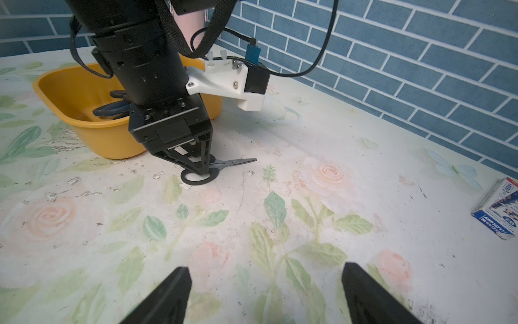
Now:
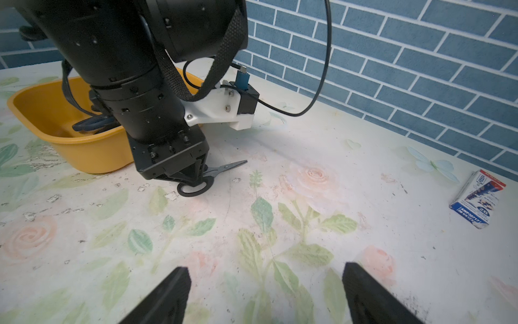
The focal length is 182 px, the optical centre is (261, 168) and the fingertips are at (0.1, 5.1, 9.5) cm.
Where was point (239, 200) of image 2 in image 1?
[252, 194]
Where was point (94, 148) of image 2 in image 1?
[112, 133]
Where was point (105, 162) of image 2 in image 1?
[122, 147]
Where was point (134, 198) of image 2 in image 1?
[149, 185]
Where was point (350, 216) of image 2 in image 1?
[365, 217]
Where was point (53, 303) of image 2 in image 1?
[72, 282]
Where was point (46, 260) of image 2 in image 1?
[65, 240]
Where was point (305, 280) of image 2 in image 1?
[318, 279]
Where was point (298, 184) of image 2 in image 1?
[312, 181]
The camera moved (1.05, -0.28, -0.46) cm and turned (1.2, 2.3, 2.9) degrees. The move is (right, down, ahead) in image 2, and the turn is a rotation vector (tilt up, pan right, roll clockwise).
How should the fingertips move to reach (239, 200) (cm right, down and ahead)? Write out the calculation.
In image 1: (252, 194)
Lens distortion: small
Without the rotation = (252, 194) rotated by (-1.2, -2.3, -2.9) degrees = (246, 199)
Shift in x = 246 - 239 = 7 px, too small to triangulate
Depth by eye: about 26.6 cm
Right of the camera: about -3.2 cm
Down from the camera: about 4.5 cm
Offset = (right, down, depth) - fingertips = (-3.2, 4.5, 26.6) - (0.1, 5.1, 9.5) = (-3.3, -0.6, 17.1) cm
If I closed now, would that point be between the fingertips? no
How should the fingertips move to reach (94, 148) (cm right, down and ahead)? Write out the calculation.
In image 1: (112, 133)
Lens distortion: small
Without the rotation = (112, 133) rotated by (-1.2, -2.3, -2.9) degrees = (98, 144)
Shift in x = 98 - 94 = 4 px, too small to triangulate
Depth by eye: about 22.2 cm
Right of the camera: about -20.5 cm
Down from the camera: about -2.3 cm
Offset = (right, down, depth) - fingertips = (-20.5, -2.3, 22.2) - (0.1, 5.1, 9.5) = (-20.6, -7.4, 12.7) cm
If I closed now, would that point be between the fingertips? no
